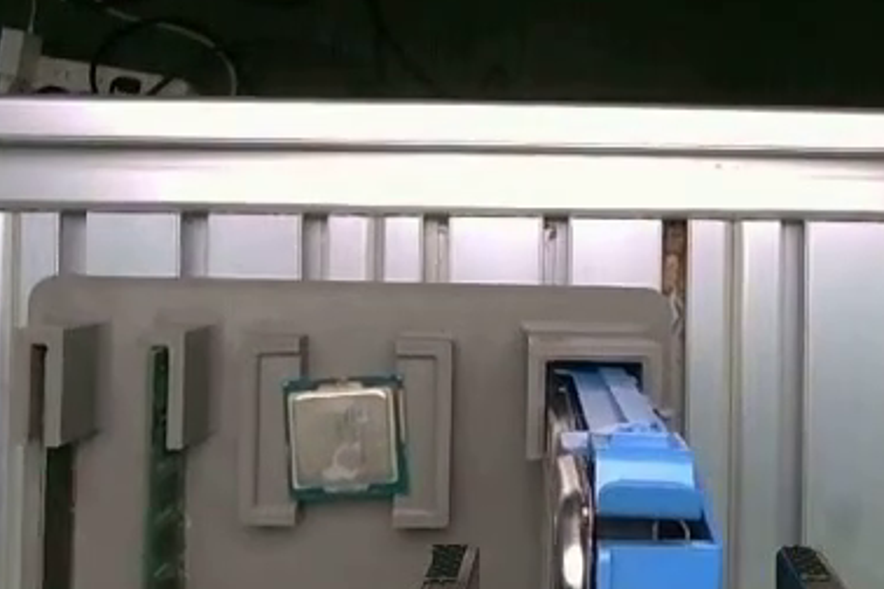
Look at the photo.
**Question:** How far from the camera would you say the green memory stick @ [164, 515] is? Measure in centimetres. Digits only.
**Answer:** 27.9

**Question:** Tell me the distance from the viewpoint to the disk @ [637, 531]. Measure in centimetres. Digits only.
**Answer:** 15.1

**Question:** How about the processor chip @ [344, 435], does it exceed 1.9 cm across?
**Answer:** yes

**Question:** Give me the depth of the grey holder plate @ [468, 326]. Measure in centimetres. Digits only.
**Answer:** 29.9

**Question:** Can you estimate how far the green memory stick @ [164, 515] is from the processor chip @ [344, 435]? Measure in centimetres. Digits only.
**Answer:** 5.9

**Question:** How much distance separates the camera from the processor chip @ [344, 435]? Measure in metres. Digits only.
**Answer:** 0.285

